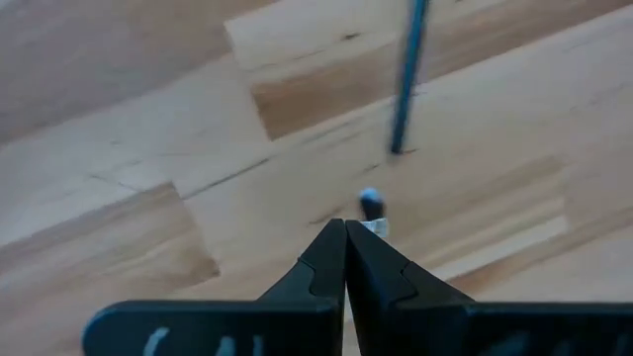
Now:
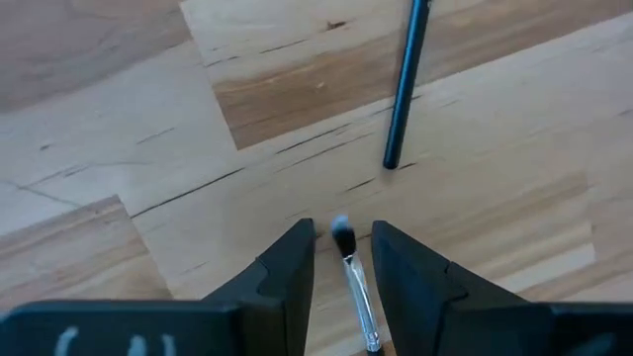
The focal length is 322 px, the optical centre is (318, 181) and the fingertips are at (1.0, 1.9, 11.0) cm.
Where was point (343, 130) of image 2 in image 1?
[357, 122]
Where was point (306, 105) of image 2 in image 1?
[326, 102]
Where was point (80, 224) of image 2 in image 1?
[140, 206]
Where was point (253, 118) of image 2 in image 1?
[283, 114]
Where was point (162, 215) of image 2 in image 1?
[208, 197]
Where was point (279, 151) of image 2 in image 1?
[305, 141]
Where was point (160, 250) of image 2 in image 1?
[208, 227]
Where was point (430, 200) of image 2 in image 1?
[429, 179]
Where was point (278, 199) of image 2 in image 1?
[304, 180]
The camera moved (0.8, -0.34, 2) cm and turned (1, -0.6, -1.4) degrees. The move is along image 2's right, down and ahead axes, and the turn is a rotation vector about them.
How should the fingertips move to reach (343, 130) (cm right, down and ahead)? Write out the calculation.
In image 1: (357, 122)
Lens distortion: small
Without the rotation = (357, 122) rotated by (-1, 0.6, 1.4) degrees = (362, 129)
Parallax in x = 362 - 343 = 19 px
Pixels from centre = 362 - 318 = 44 px
Depth = (focal length × move right - pixels from centre × move ahead) / parallax = (322 × 0.8 - 44 × 2) / 19 = (257.6 - 88) / 19 = 169.6 / 19 = 8.9 cm
Right of the camera = (x - centre x) × depth / focal length = (343 - 318) × 8.9 / 322 = 0.7 cm
Down from the camera = (y - centre y) × depth / focal length = (130 - 181) × 8.9 / 322 = -1.4 cm
Offset = (right, down, depth) - fingertips = (0.7, -1.4, 8.9) - (1.0, 1.9, 11.0) = (-0.3, -3.3, -2.1) cm
Would the fingertips close on that exact spot? no
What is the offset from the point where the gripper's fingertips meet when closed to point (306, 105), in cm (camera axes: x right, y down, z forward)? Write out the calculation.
In image 1: (326, 102)
Lens distortion: small
Without the rotation = (326, 102) rotated by (-1, 0.6, 1.4) degrees = (331, 108)
Parallax in x = 331 - 306 = 25 px
Pixels from centre = 331 - 318 = 13 px
Depth = (focal length × move right - pixels from centre × move ahead) / parallax = (322 × 0.8 - 13 × 2) / 25 = (257.6 - 26) / 25 = 231.6 / 25 = 9.3 cm
Right of the camera = (x - centre x) × depth / focal length = (306 - 318) × 9.3 / 322 = -0.3 cm
Down from the camera = (y - centre y) × depth / focal length = (105 - 181) × 9.3 / 322 = -2.2 cm
Offset = (right, down, depth) - fingertips = (-0.3, -2.2, 9.3) - (1.0, 1.9, 11.0) = (-1.3, -4.1, -1.7) cm
Would the fingertips close on that exact spot? no
